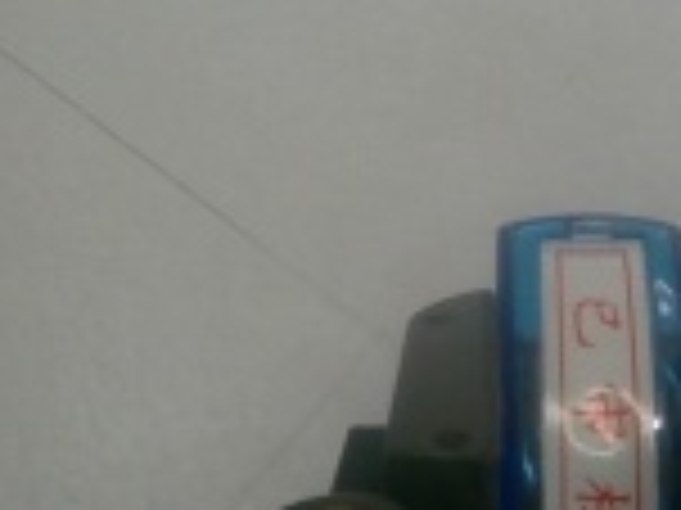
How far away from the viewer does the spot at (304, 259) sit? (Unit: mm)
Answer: 176mm
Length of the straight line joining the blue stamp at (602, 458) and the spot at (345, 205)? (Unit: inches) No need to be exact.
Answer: 4in
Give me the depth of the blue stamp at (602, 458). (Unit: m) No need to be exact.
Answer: 0.09m
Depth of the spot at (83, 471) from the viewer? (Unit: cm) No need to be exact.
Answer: 17cm
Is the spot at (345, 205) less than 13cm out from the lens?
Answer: no
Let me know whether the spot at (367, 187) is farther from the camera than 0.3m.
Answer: no
